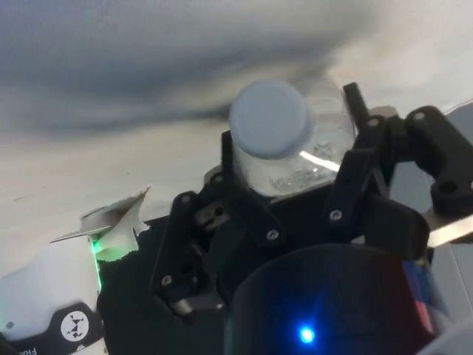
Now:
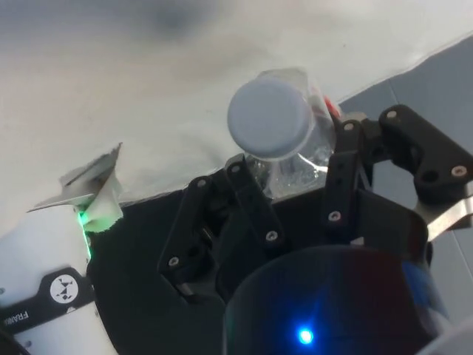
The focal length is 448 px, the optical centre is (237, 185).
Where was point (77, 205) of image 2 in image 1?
[91, 235]
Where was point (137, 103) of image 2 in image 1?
[178, 161]
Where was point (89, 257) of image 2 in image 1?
[99, 288]
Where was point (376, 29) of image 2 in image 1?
[424, 94]
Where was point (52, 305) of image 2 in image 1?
[62, 342]
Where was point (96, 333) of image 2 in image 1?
out of view
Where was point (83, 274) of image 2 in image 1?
[93, 309]
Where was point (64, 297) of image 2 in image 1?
[75, 335]
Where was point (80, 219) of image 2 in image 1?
[93, 248]
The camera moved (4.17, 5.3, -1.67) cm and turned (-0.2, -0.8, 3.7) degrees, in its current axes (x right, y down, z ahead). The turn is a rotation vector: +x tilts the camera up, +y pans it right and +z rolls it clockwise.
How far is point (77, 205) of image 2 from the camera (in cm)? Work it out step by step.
Match in image 1: (91, 235)
Lens distortion: small
Corrected for the turn = (91, 235) rotated by (0.2, 0.8, -3.7) degrees = (101, 242)
Disparity in y = 242 - 205 = 37 px
Pixels from centre = 242 - 185 = 57 px
Depth = (focal length × move down - pixels from centre × move ahead) / disparity = (448 × 5.3 - 57 × (-1.67)) / 37 = (2374.4 - (-95.19)) / 37 = 2469.59 / 37 = 66.7 cm
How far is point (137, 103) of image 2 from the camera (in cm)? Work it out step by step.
Match in image 1: (178, 161)
Lens distortion: small
Corrected for the turn = (178, 161) rotated by (0.2, 0.8, -3.7) degrees = (183, 163)
Disparity in y = 163 - 103 = 60 px
Pixels from centre = 163 - 185 = -22 px
Depth = (focal length × move down - pixels from centre × move ahead) / disparity = (448 × 5.3 - (-22) × (-1.67)) / 60 = (2374.4 - 36.74) / 60 = 2337.66 / 60 = 39.0 cm
